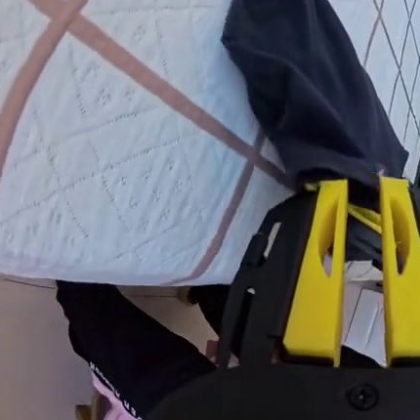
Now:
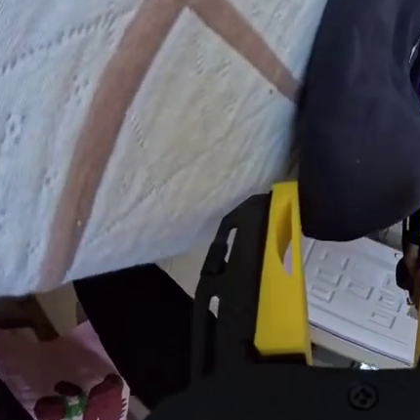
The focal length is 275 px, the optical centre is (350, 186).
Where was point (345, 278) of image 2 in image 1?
hidden
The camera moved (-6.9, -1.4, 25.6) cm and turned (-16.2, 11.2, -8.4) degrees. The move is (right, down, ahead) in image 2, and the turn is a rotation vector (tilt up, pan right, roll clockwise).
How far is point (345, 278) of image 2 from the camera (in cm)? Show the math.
Match in image 1: hidden, so can't triangulate
Depth ≈ 197.8 cm
